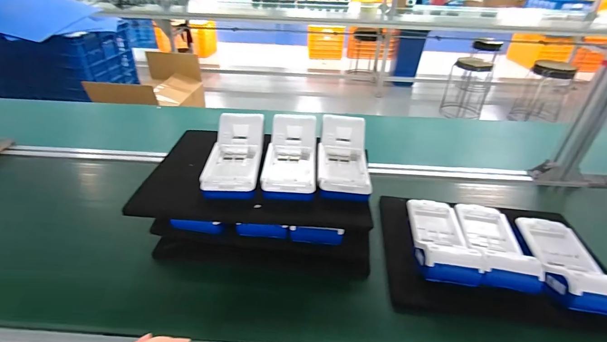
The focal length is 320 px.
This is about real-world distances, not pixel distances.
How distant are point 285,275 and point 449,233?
0.943 ft

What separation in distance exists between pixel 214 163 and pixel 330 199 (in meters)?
0.196

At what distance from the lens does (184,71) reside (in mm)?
2071

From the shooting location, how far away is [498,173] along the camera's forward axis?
2.676ft

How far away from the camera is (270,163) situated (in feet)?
1.698

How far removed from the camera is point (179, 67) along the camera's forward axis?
207.0cm

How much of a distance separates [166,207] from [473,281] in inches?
18.70

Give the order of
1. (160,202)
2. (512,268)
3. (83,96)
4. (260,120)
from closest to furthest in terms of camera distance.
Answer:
(512,268)
(160,202)
(260,120)
(83,96)

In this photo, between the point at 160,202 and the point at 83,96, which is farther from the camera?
the point at 83,96

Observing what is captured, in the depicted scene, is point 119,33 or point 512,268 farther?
point 119,33

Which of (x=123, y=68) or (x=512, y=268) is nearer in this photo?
(x=512, y=268)

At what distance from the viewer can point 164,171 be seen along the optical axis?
0.527 meters

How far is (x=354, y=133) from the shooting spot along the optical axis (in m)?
0.566

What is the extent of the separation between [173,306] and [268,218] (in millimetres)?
208

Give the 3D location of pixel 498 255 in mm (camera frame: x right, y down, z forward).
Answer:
(275, 119, 450)

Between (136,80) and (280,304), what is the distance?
207.1 centimetres

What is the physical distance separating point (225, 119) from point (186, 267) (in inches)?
10.05

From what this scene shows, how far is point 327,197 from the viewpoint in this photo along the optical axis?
0.467 meters

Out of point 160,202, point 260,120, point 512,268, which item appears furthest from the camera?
point 260,120

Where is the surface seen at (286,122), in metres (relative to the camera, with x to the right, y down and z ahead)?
(-0.029, -0.087, 0.569)

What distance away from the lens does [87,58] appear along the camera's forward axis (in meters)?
1.674

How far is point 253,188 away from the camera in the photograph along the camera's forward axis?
1.522 ft

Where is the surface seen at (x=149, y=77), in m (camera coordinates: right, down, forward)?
(-1.053, -0.638, 2.193)
